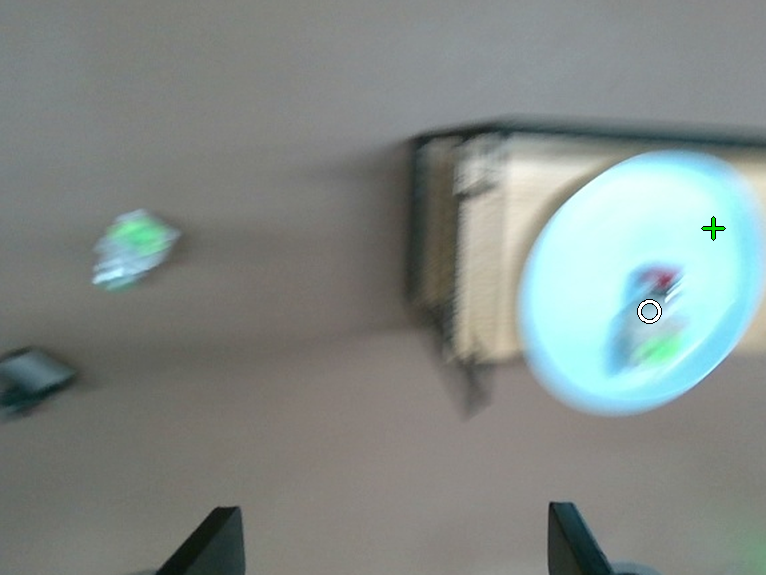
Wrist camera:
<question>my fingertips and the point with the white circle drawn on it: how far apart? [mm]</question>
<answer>277mm.</answer>
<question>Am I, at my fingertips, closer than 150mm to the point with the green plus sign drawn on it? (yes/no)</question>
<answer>no</answer>
